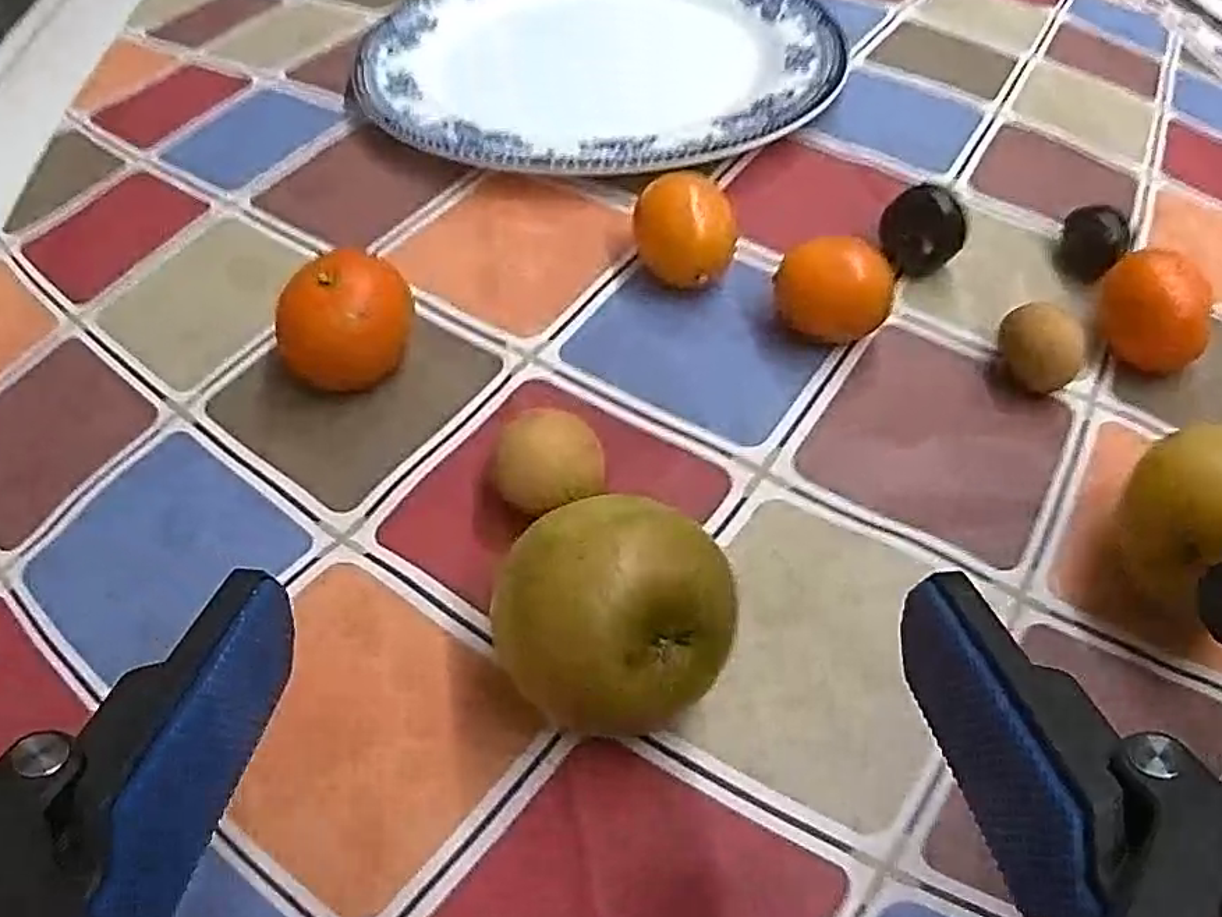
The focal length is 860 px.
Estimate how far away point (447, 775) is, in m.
0.167
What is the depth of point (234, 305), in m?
0.272
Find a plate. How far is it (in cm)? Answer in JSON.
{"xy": [385, 66], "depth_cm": 36.1}
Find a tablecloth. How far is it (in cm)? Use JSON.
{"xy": [650, 909], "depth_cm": 14.6}
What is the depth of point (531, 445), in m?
0.202
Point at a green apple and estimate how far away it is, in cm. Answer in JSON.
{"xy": [615, 609], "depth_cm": 15.0}
